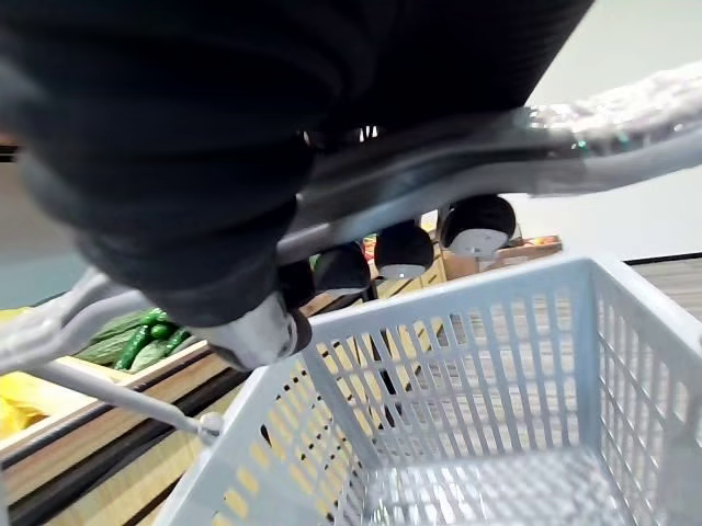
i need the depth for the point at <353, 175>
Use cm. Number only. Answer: 7.6
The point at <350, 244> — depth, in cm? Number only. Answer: 10.2
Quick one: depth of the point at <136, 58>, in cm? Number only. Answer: 3.9
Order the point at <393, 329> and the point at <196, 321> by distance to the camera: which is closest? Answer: point at <196, 321>
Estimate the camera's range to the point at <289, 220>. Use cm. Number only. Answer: 6.4
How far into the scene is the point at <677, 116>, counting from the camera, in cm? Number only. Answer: 6.5
